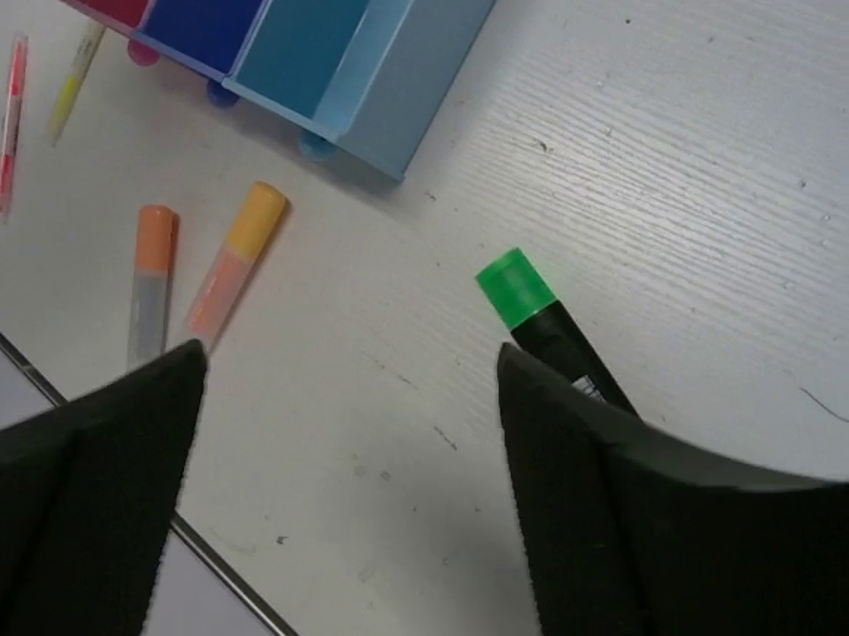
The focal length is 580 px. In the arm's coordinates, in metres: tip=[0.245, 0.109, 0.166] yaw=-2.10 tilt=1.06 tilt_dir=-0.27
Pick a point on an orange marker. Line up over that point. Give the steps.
Orange marker: at (260, 214)
Going straight down, the gripper lands at: (494, 356)
Error right in the image ≈ -0.129 m
Error up in the image ≈ 0.081 m
Image right, in the arm's axes = (cos(yaw), sin(yaw)) = (cos(-2.10), sin(-2.10)) = (-0.505, -0.863)
Image up, in the arm's axes = (-sin(yaw), cos(yaw)) = (0.863, -0.505)
Move = error right * image right + error up * image up = -0.129 * (-0.505, -0.863) + 0.081 * (0.863, -0.505) = (0.135, 0.070) m
Goal = tip + move = (0.245, 0.109) + (0.135, 0.070) = (0.380, 0.179) m
Distance to move = sqrt(0.135^2 + 0.070^2) = 0.152 m
Already lined up (within 0.02 m)? 0.152 >= 0.02, so no
